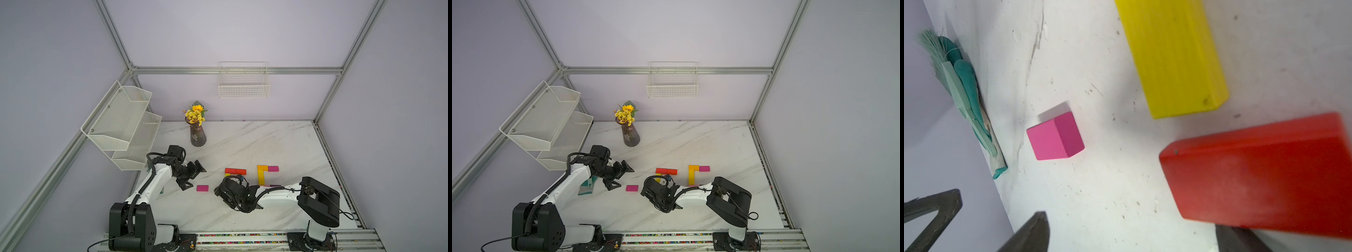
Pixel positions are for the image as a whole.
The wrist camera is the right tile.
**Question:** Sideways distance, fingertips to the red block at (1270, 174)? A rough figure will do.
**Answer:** right: 4 cm

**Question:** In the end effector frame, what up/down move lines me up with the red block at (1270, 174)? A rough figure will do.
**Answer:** up: 4 cm

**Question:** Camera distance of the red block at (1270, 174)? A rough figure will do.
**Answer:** 6 cm

